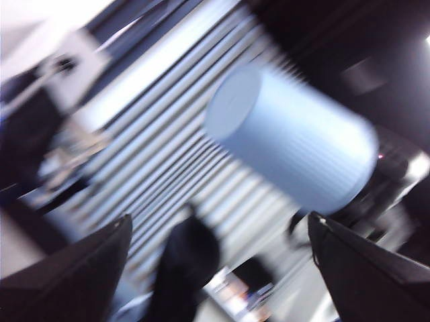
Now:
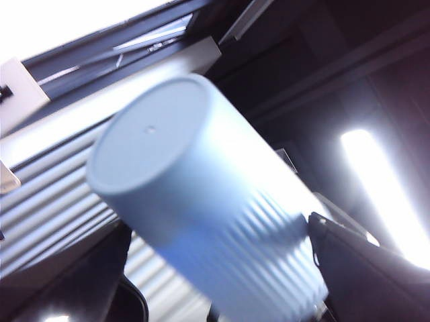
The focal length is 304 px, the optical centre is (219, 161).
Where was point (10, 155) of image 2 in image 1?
[97, 117]
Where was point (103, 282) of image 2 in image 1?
on the gripper
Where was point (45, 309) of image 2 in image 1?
on the gripper
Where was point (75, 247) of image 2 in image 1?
on the gripper
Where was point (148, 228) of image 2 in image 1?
moved
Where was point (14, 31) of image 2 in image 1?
[68, 0]
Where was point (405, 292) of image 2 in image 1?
on the gripper
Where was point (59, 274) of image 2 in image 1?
on the gripper
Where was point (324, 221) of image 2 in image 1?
on the gripper
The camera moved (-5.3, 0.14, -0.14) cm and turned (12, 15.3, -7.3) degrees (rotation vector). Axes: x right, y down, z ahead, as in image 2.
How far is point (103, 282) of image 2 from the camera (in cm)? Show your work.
In image 1: it moves with the camera, so can't triangulate
Depth by eye ≈ 10.3 cm
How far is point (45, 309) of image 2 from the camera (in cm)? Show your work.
In image 1: it moves with the camera, so can't triangulate
Depth by eye ≈ 7.5 cm
